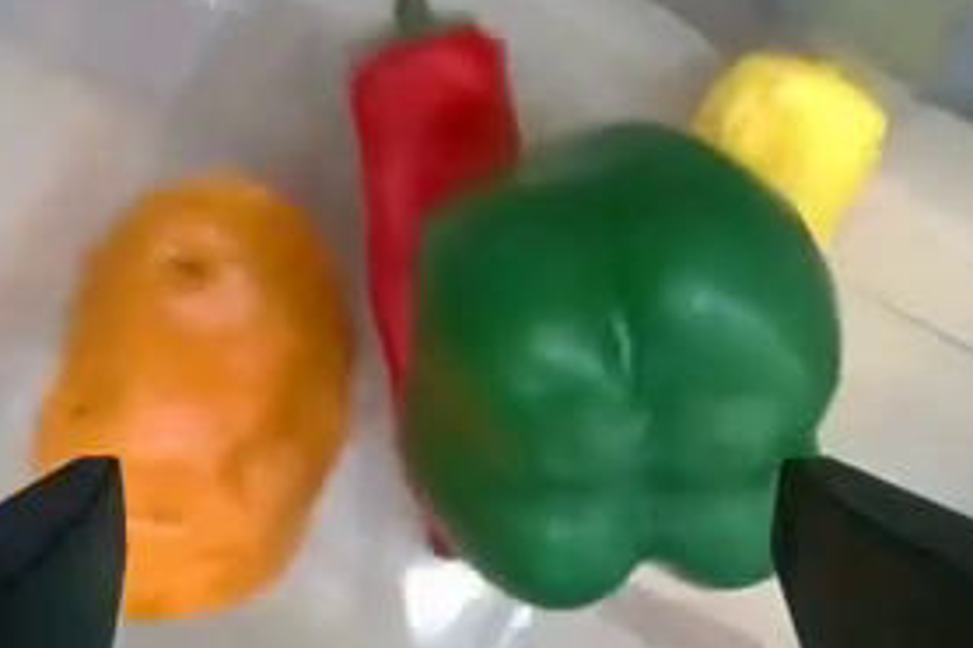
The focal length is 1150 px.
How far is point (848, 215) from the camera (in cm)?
27.9
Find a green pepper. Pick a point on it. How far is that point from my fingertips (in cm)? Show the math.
Where the fingertips would meet: at (484, 520), depth ≈ 10.9 cm
Green pepper: at (624, 369), depth ≈ 17.1 cm
Forward = object depth - fingertip depth = 17.1 - 10.9 = 6.2 cm
Right of the fingertips ≈ 2.7 cm
Down from the fingertips ≈ -1.2 cm
Straight-line distance = sqrt(forward^2 + right^2 + down^2) = sqrt(6.2^2 + 2.7^2 + (-1.2)^2) = 6.9 cm
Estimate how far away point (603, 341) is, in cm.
17.1
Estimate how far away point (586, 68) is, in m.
0.268
